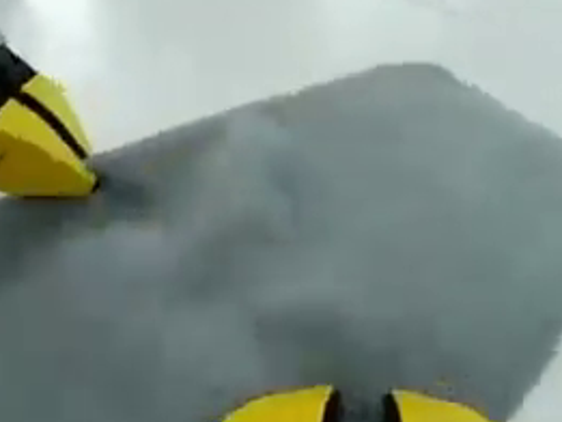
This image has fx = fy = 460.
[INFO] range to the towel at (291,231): 0.182 meters
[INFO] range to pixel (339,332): 0.148 meters
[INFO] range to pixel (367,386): 0.133 meters
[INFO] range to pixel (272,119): 0.248 meters
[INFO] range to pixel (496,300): 0.158 meters
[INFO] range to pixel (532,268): 0.171 meters
